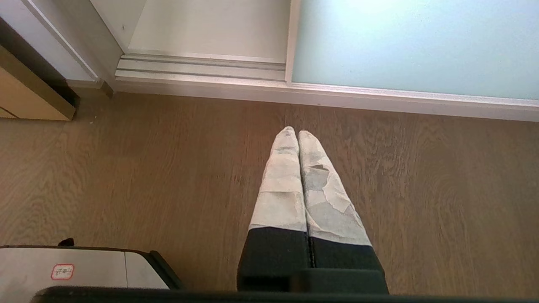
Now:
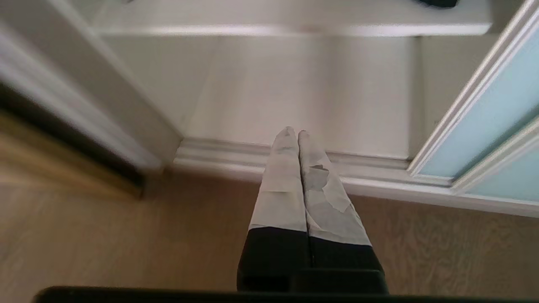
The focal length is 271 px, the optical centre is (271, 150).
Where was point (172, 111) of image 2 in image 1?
[110, 12]
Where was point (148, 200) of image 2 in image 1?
[86, 121]
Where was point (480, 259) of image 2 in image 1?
[416, 151]
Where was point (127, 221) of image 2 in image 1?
[60, 143]
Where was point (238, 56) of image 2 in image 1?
out of view
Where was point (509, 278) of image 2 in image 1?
[437, 163]
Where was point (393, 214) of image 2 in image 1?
[343, 119]
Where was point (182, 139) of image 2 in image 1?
[123, 52]
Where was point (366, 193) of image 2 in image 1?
[318, 101]
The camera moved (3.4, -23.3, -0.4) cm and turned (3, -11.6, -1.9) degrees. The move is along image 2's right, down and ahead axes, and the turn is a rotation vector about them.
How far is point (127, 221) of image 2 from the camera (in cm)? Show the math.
Same point in image 1: (60, 143)
Lens distortion: small
With the camera's turn undone = (60, 143) rotated by (-3, 11.6, 1.9) degrees = (137, 152)
Disparity in y = 152 - 221 = -69 px
Pixels from centre = 152 - 150 = 2 px
Depth = (focal length * move down - pixels from centre * move ahead) / disparity = (271 * (-23.3) - 2 * (-0.4)) / (-69) = (-6314.3 - (-0.8)) / (-69) = -6313.5 / (-69) = 91.5 cm
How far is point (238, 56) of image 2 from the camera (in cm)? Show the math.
Same point in image 1: out of view, so can't triangulate
Depth by eye ≈ 104.8 cm
